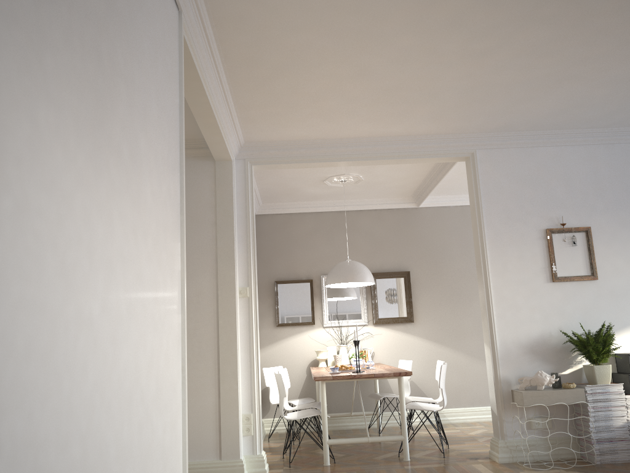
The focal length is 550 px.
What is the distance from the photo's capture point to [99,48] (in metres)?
1.53

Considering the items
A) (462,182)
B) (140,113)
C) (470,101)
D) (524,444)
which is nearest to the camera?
(140,113)

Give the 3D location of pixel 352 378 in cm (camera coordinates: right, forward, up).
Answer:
(32, 468, -114)

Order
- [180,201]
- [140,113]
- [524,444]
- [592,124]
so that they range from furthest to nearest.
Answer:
[592,124], [524,444], [180,201], [140,113]

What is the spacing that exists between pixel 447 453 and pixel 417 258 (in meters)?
2.63

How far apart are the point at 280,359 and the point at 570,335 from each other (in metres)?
3.33

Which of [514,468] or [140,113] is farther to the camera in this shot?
[514,468]

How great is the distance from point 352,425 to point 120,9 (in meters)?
5.65

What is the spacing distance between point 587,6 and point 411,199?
13.1 ft

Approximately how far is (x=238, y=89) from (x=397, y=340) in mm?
3999

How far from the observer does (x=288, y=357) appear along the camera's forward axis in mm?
6638

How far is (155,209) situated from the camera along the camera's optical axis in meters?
2.06

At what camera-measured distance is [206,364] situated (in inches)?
173

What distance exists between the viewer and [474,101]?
417 cm

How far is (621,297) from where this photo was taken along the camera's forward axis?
471 centimetres

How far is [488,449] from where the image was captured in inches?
195

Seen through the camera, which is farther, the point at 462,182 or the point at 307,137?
the point at 462,182

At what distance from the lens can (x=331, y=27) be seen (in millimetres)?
3086

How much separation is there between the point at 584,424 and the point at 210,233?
340cm

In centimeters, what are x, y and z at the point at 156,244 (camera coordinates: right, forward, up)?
(-60, 205, 0)

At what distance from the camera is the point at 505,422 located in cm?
449

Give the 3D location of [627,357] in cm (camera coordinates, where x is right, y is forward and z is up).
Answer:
(254, 444, -91)

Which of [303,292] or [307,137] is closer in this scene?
[307,137]
